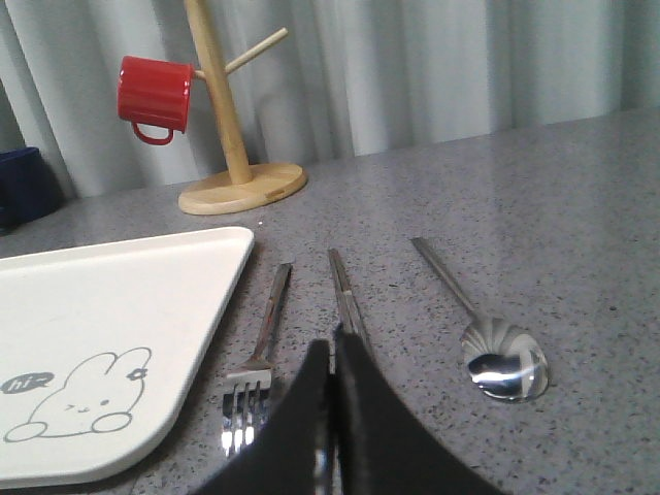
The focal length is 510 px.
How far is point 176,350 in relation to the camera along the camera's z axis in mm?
308

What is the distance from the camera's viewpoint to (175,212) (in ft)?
1.848

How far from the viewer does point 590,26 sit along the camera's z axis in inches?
23.09

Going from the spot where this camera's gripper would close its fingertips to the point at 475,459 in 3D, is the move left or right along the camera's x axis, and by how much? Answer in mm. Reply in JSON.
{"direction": "right", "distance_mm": 56}

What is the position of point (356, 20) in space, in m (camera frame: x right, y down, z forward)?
(0.034, -0.248, 0.588)

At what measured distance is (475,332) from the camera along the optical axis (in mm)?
274

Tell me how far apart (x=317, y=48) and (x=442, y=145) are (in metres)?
0.194

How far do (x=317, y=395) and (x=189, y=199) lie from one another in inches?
19.88

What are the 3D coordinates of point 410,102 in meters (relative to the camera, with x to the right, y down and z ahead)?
(0.107, -0.170, 0.649)

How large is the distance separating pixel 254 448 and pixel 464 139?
2.024 ft

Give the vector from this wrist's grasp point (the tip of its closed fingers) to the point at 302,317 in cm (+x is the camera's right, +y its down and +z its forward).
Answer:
(-1.8, 1.9, 20.3)

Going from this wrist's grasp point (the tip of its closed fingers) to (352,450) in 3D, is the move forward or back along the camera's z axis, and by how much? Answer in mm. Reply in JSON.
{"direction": "back", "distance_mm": 41}

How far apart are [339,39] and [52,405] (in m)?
0.488

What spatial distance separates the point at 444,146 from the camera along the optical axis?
0.626m

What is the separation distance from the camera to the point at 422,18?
60.3 centimetres

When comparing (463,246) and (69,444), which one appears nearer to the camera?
(69,444)

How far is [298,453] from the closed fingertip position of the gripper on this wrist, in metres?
0.047

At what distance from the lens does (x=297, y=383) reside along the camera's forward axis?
0.300 ft

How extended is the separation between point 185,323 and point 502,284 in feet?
0.672

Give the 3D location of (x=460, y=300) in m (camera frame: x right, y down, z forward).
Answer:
(0.080, 0.039, 0.305)

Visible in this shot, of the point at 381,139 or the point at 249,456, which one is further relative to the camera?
the point at 381,139

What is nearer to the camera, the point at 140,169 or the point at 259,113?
the point at 259,113

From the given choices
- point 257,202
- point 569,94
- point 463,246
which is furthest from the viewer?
point 569,94

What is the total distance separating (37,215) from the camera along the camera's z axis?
0.636 metres

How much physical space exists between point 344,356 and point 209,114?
611mm

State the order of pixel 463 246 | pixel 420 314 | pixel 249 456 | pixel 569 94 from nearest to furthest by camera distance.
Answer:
pixel 249 456 < pixel 420 314 < pixel 463 246 < pixel 569 94

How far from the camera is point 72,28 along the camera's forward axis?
63.5cm
